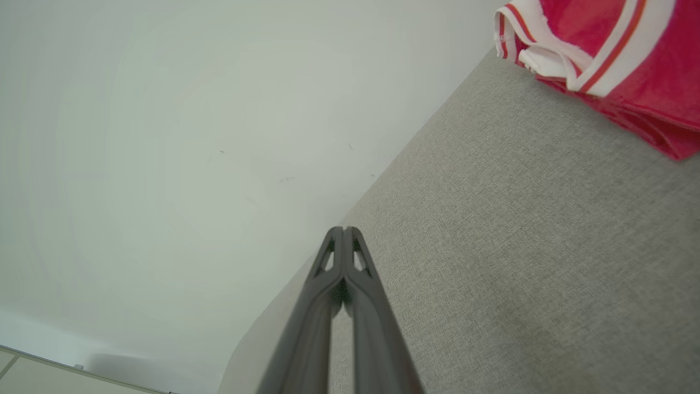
**Question:** Depth of the spot at pixel [225, 352] from the viewer?
**Answer:** roughly 101.6 cm

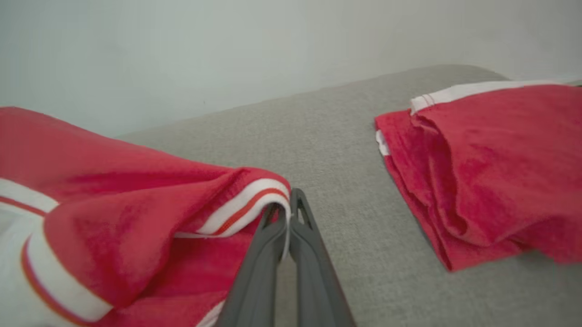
**Question:** Depth of the spot at pixel [414, 40] from the viewer?
**Answer:** roughly 51.0 cm

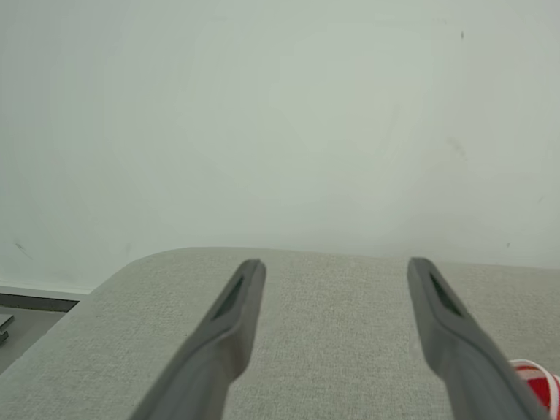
**Question:** Depth of the spot at pixel [170, 3] from the viewer?
**Answer:** roughly 60.5 cm

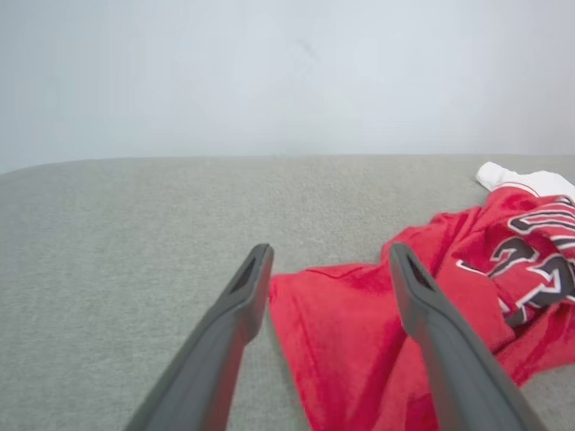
**Question:** Depth of the spot at pixel [106, 327] from the viewer?
**Answer:** roughly 18.8 cm

